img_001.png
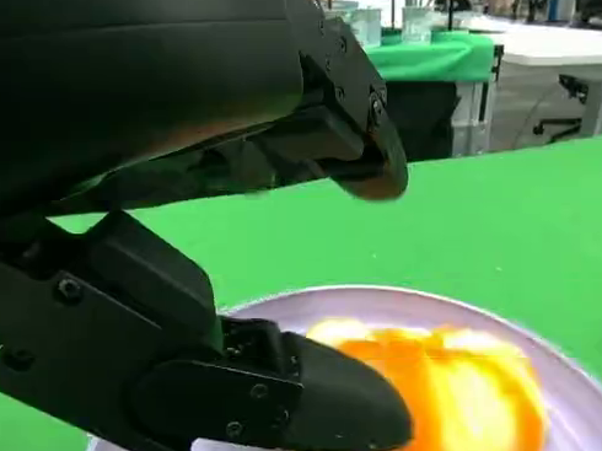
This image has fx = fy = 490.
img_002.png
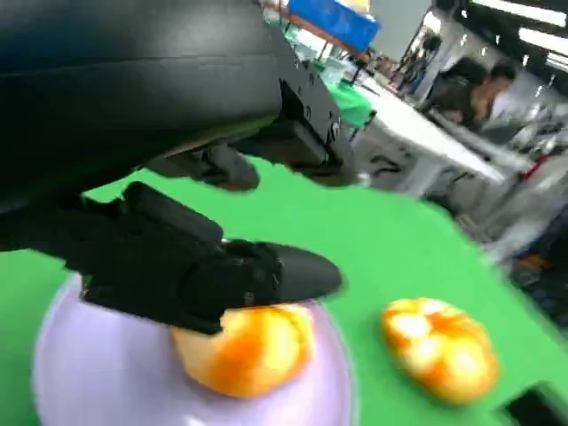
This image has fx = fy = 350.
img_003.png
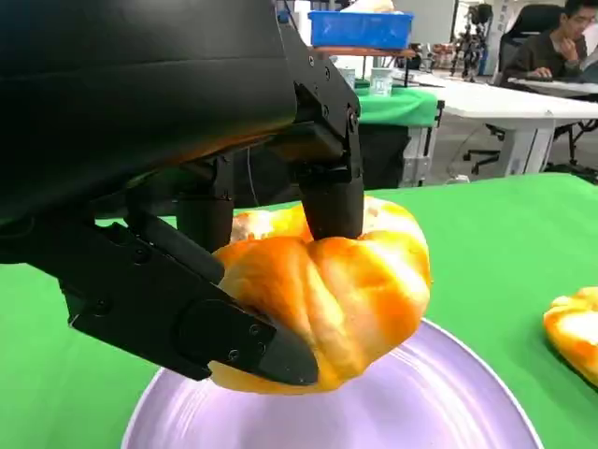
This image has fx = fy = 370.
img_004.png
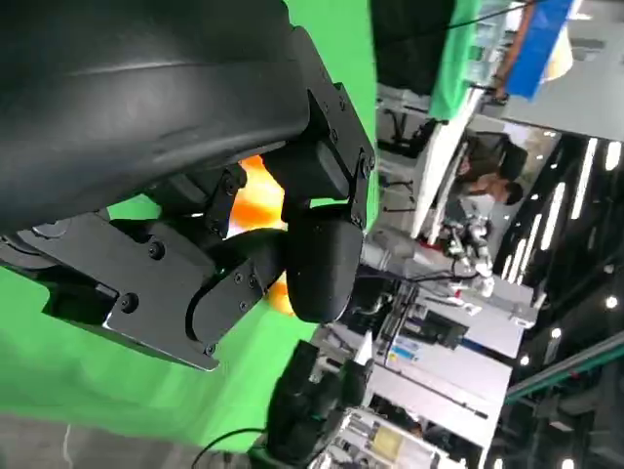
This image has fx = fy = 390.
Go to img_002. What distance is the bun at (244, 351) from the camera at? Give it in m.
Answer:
approx. 0.202 m
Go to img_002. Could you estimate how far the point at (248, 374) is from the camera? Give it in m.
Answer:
approx. 0.199 m
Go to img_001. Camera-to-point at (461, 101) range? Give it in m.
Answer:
approx. 0.846 m
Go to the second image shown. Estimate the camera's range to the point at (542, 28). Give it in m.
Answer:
approx. 4.130 m
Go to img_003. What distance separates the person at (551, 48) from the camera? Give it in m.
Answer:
approx. 2.376 m
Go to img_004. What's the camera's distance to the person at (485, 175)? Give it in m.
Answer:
approx. 3.001 m
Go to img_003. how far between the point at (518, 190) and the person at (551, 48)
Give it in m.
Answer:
approx. 2.500 m
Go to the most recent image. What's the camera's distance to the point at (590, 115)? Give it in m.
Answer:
approx. 1.182 m
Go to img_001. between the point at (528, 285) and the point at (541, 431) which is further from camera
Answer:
the point at (528, 285)
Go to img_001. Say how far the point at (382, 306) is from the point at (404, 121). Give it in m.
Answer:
approx. 0.623 m
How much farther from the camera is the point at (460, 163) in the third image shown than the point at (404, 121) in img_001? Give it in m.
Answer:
2.065 m
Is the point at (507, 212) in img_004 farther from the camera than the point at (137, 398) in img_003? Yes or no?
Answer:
yes
